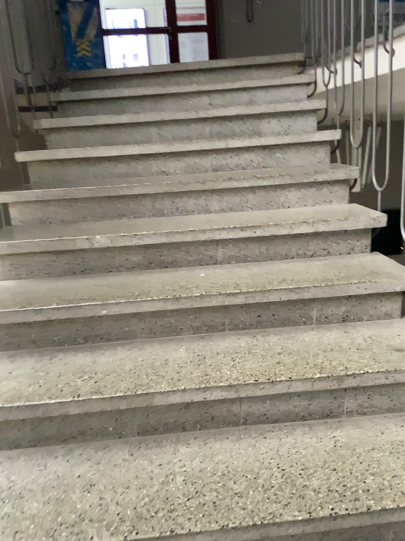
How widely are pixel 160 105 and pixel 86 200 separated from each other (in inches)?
37.8

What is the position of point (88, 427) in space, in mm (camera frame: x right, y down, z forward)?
(-320, 459, 1271)

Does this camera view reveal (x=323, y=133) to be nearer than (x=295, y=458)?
No

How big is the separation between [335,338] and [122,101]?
2.06 m

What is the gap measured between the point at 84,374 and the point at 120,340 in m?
0.21

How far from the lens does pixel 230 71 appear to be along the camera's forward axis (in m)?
2.78

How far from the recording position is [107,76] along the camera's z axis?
2.97 metres

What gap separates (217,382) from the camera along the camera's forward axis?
49.5 inches

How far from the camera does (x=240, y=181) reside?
2.04m

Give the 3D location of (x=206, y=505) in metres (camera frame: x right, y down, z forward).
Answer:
(0.01, 0.55, 1.03)

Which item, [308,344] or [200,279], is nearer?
[308,344]

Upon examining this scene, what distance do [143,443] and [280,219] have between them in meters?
0.96

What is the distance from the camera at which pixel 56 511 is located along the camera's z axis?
1.05 metres

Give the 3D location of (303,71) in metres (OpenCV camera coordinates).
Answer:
(0.61, -1.15, 2.68)

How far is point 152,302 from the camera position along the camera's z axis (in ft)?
4.88

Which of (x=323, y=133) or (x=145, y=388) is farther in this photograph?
(x=323, y=133)

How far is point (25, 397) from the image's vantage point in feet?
4.09

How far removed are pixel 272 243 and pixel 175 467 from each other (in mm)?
936

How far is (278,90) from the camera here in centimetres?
258

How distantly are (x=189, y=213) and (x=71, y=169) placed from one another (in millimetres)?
763

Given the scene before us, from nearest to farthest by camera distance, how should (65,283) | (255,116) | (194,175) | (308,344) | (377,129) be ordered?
(308,344)
(65,283)
(377,129)
(194,175)
(255,116)

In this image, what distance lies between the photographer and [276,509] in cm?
101

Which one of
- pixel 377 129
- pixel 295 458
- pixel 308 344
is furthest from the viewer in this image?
pixel 377 129
